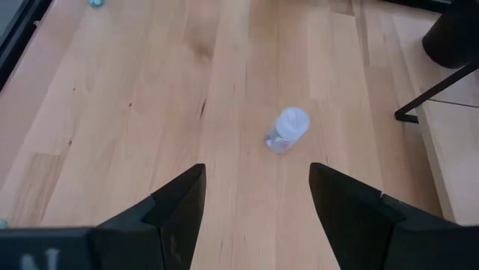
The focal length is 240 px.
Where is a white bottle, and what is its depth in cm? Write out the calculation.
Position in the image: (290, 127)
Edge pixels: (277, 119), (297, 140)
Apparent size = sqrt((297 - 277)**2 + (140 - 119)**2) = 29 px
Actual size ~ 3.0 cm
Distance = focal length * actual size / apparent size = 240 * 3.0 / 29 = 24.8 cm
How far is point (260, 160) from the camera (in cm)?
29.7
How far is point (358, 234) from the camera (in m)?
0.07
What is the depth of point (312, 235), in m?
0.27
